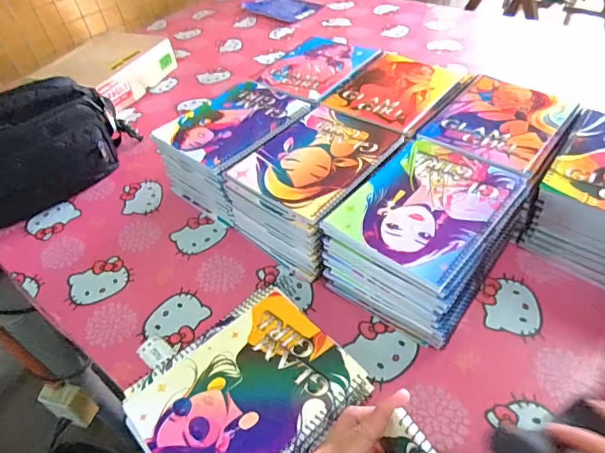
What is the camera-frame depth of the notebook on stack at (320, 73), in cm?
75.9
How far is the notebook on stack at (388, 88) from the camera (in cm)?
67.4
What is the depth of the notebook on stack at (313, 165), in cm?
56.9
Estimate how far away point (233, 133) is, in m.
0.645
